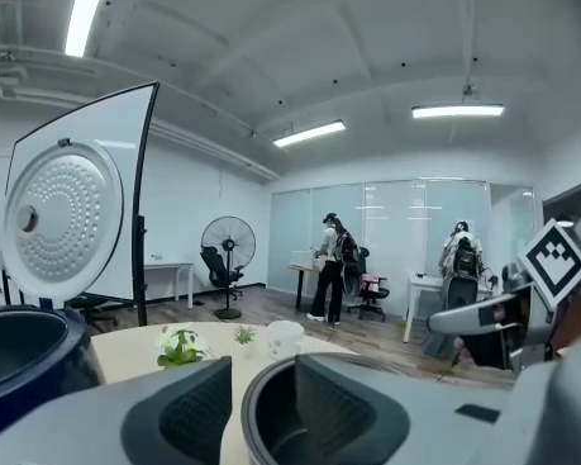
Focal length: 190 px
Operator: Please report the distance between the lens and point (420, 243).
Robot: 9.9 feet
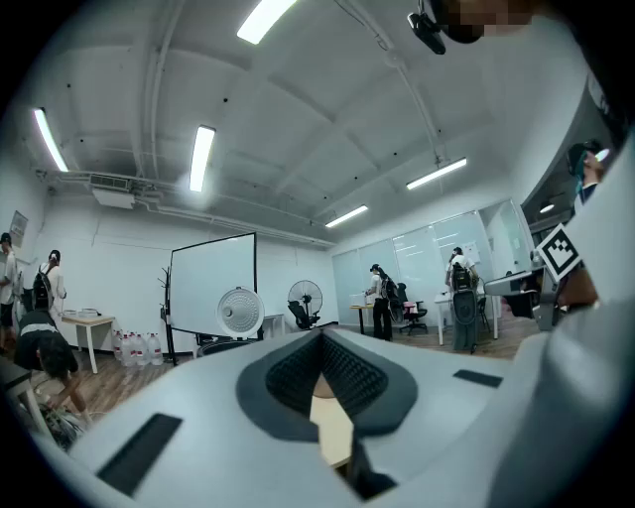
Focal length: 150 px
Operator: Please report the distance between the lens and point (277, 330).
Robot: 11.4 feet
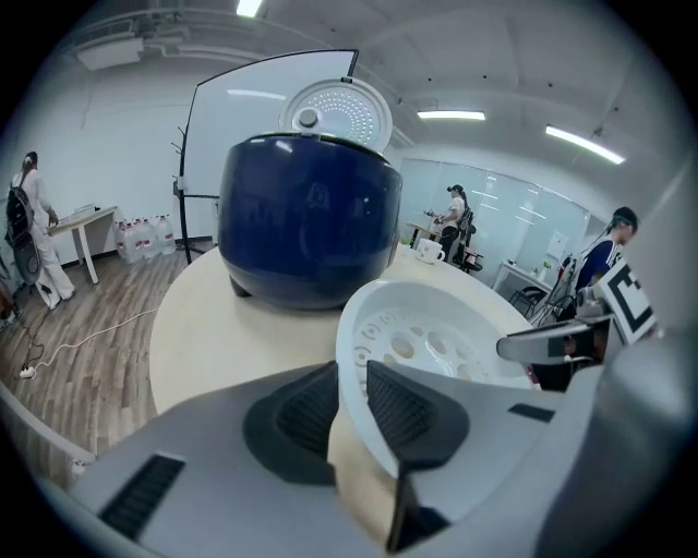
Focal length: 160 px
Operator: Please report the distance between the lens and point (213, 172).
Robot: 6.3 feet
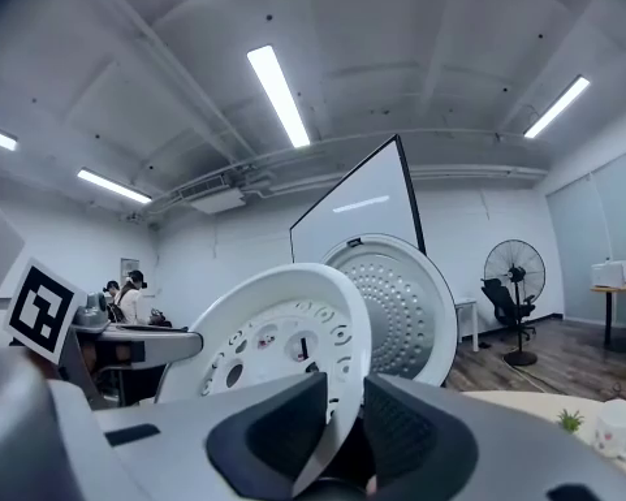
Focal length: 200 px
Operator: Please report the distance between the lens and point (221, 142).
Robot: 9.2 feet
